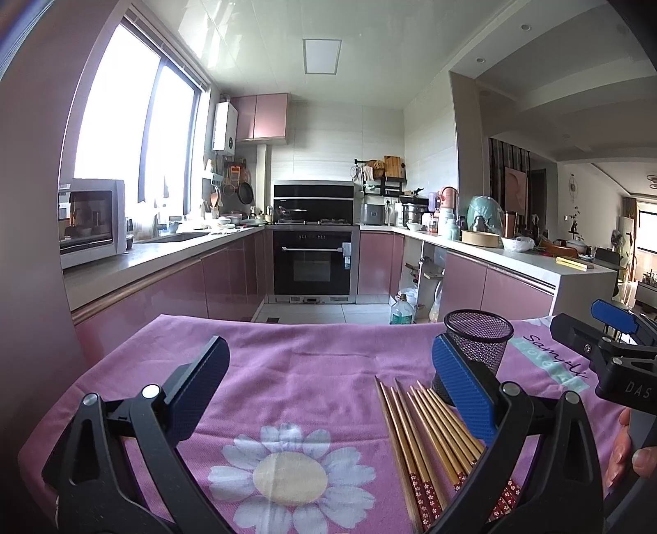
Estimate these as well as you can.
Estimate how far from the lens the chopsticks @ [435, 440] is. [feet] Answer in JSON.
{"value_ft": 0.6}
Need the camera-distance difference: the spot at [486, 86] minus the spot at [503, 275]. [feet] Answer in JSON.
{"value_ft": 2.9}
Estimate the true distance between the chopsticks @ [435, 440] and the tabletop @ [288, 370]. [feet] Answer in JSON.
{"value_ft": 0.7}
In this picture, how far from the camera is the spot at [348, 311]? [feet] Answer in JSON.
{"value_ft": 7.7}
Report the point-to-point distance between the spot at [270, 262] and the spot at [503, 275]. [feet] Answer in JSON.
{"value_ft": 6.5}
How far is the spot at [467, 72] from where the picture was taken? [feet] Answer in JSON.
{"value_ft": 4.6}
Quick one: the spot at [270, 262] nearer the lens than the tabletop @ [288, 370]? Answer in JSON.
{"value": false}
